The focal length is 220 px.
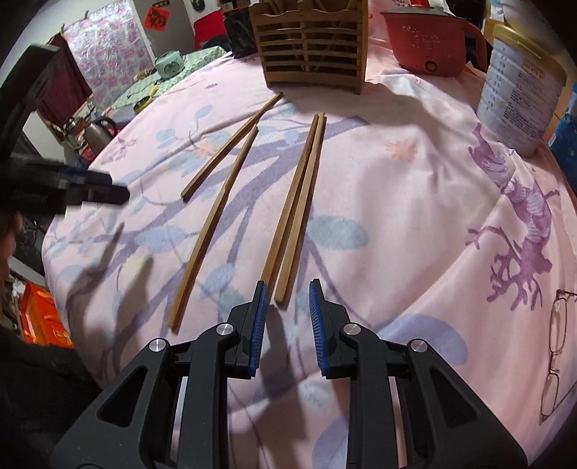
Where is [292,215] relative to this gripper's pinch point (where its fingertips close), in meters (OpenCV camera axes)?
(0.001, -0.048, 0.029)

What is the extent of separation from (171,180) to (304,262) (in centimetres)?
15.9

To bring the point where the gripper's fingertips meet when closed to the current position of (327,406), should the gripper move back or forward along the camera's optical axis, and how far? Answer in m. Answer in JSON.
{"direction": "back", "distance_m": 0.037}

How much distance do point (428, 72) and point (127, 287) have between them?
51.5 cm

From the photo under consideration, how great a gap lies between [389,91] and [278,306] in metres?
0.30

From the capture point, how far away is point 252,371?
0.218 feet

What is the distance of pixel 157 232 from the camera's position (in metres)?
0.17

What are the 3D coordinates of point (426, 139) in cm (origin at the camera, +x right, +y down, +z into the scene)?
(14.2, -9.5, 18.5)

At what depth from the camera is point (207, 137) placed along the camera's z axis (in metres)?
0.23

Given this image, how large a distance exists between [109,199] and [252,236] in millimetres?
115

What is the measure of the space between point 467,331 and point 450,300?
0.087 feet

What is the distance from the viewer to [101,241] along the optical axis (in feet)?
0.57

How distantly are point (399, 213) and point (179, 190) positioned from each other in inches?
7.52

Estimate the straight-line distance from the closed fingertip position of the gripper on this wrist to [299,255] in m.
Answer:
0.03

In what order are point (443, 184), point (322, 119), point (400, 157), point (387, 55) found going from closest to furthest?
point (443, 184), point (400, 157), point (322, 119), point (387, 55)

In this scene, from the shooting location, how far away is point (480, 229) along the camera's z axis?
0.13 meters

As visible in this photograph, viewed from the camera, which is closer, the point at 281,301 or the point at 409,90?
the point at 281,301

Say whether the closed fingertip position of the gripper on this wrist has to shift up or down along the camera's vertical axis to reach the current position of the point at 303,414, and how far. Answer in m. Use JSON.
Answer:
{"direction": "down", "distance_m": 0.065}

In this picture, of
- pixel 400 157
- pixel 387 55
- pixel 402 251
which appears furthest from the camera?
pixel 387 55

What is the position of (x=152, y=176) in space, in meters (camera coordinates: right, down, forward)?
(-0.154, -0.061, 0.209)

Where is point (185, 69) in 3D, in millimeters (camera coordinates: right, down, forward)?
(-799, -1239, 1233)

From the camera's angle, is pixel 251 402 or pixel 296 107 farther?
pixel 296 107

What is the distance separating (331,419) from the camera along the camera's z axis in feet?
0.29

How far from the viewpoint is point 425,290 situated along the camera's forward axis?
0.12 metres

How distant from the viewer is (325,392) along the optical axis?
3.81 inches

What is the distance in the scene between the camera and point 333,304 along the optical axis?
99 mm

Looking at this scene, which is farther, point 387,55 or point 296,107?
point 387,55
